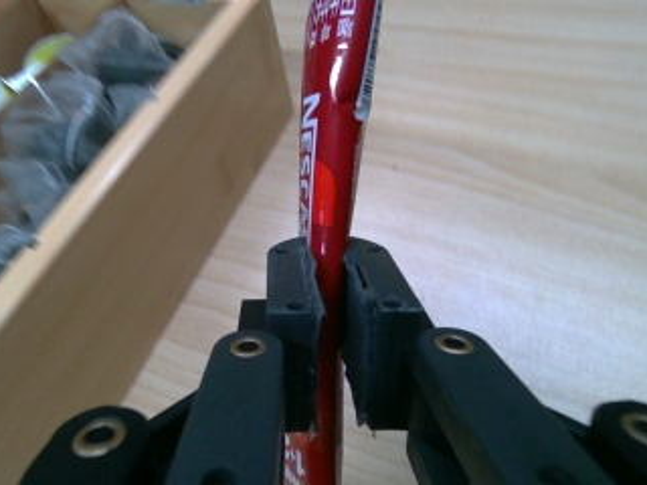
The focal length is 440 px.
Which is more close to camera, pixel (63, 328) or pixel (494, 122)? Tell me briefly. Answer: Pixel (63, 328) is nearer.
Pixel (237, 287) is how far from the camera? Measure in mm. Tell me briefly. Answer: It's about 198 millimetres away.
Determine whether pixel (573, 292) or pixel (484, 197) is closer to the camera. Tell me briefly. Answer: The nearer one is pixel (573, 292).
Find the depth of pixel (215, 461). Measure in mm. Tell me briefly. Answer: That's 49 millimetres.
